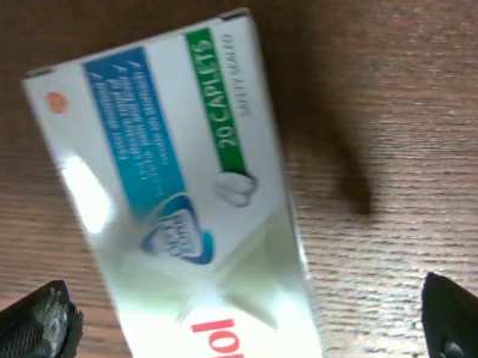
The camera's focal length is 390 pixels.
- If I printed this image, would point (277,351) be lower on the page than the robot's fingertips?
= Yep.
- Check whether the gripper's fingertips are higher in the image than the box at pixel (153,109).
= Nope.
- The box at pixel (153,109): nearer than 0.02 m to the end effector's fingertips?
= Nope.
